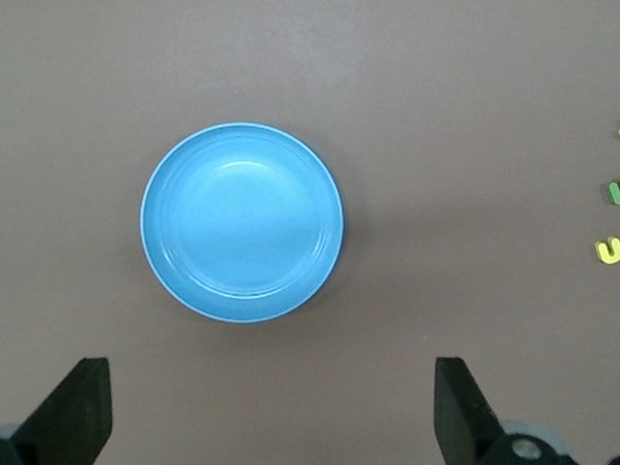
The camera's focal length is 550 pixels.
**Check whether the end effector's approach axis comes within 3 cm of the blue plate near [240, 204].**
No.

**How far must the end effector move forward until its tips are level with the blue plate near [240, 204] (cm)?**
The blue plate near [240, 204]: 38.8 cm.

